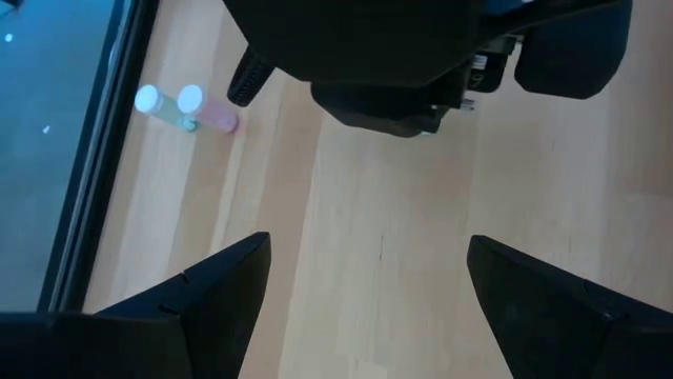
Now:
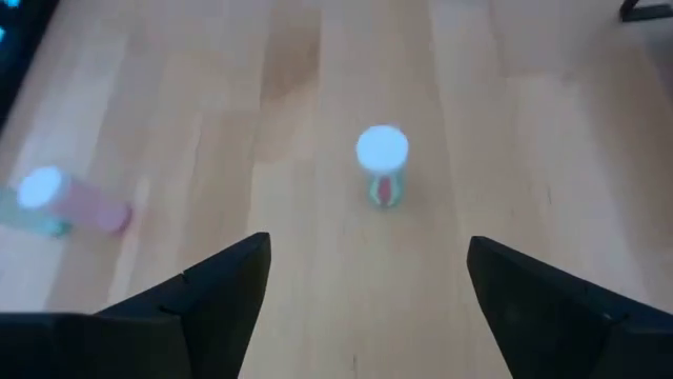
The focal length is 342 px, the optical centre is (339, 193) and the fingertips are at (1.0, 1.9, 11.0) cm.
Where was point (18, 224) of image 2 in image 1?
[166, 118]
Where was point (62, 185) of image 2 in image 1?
[203, 102]
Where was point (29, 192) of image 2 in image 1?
[183, 102]
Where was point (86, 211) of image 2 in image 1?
[210, 115]
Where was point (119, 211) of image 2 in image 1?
[231, 118]
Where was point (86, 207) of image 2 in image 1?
[211, 113]
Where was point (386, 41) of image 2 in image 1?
out of view
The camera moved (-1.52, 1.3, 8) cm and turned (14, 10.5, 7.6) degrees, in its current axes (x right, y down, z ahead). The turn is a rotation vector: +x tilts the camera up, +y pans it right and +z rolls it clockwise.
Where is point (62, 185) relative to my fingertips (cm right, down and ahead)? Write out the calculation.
Same point in image 1: (203, 102)
Lens distortion: small
Without the rotation = (203, 102) rotated by (-14, -10.5, -7.6) degrees = (123, 207)
Parallax in x = 123 - 62 = 61 px
Pixels from centre = 123 - 339 = -216 px
Depth = (focal length × move right - pixels from centre × move ahead) / parallax = (342 × (-1.52) - (-216) × 8) / 61 = (-519.84 - (-1728)) / 61 = 1208.16 / 61 = 19.8 cm
Right of the camera ≈ -16.3 cm
Down from the camera ≈ -0.4 cm
From the fingertips = (right, down, depth) - fingertips = (-16.3, -0.4, 19.8) - (1.0, 1.9, 11.0) = (-17.3, -2.3, 8.8) cm
Would closing now pinch that exact spot? no
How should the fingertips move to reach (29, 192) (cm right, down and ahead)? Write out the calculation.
Same point in image 1: (183, 102)
Lens distortion: small
Without the rotation = (183, 102) rotated by (-14, -10.5, -7.6) degrees = (99, 210)
Parallax in x = 99 - 29 = 70 px
Pixels from centre = 99 - 339 = -240 px
Depth = (focal length × move right - pixels from centre × move ahead) / parallax = (342 × (-1.52) - (-240) × 8) / 70 = (-519.84 - (-1920)) / 70 = 1400.16 / 70 = 20.0 cm
Right of the camera ≈ -18.4 cm
Down from the camera ≈ -0.1 cm
From the fingertips = (right, down, depth) - fingertips = (-18.4, -0.1, 20.0) - (1.0, 1.9, 11.0) = (-19.4, -2.0, 9.0) cm
Would closing now pinch that exact spot? no
